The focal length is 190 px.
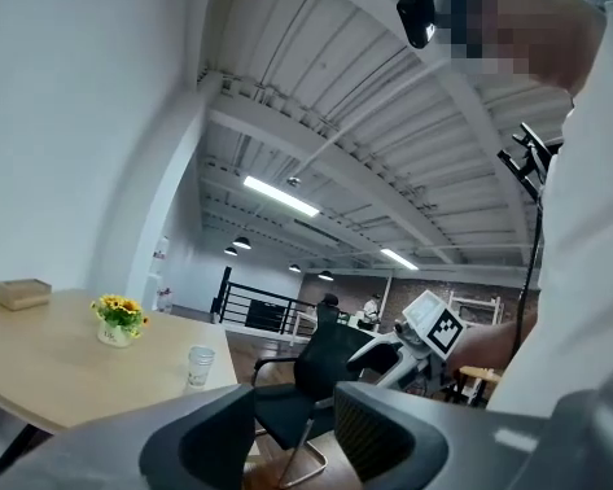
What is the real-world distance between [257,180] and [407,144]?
73.54 inches

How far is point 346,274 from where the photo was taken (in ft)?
17.10

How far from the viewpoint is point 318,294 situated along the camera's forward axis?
15.917 ft

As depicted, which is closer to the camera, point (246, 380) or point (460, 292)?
point (246, 380)

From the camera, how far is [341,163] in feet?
7.88

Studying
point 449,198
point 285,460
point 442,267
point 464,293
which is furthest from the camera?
point 442,267

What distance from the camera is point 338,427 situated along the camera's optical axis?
8.4 centimetres

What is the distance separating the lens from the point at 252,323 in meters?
3.81

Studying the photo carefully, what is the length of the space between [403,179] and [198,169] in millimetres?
3154

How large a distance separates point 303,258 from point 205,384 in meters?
4.52

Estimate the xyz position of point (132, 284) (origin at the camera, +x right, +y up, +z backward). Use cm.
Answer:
(-133.7, -25.3, -115.4)

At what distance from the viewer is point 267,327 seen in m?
3.89

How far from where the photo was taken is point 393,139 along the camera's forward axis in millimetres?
2076

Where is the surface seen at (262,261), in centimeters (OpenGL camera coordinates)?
(-109.3, -39.0, -477.1)

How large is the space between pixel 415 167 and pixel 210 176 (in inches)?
128.06

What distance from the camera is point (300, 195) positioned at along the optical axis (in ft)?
12.47

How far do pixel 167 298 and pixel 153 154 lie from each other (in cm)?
235.4

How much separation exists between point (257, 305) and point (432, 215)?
3.73 m

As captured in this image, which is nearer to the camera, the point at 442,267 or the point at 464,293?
the point at 464,293

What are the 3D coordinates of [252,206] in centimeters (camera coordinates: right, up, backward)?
(-125.1, 91.8, -449.1)

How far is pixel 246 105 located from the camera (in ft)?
6.37

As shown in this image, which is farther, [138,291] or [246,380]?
[246,380]

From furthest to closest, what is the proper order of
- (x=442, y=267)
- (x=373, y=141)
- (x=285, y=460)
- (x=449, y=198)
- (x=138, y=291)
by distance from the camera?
(x=442, y=267), (x=449, y=198), (x=373, y=141), (x=138, y=291), (x=285, y=460)
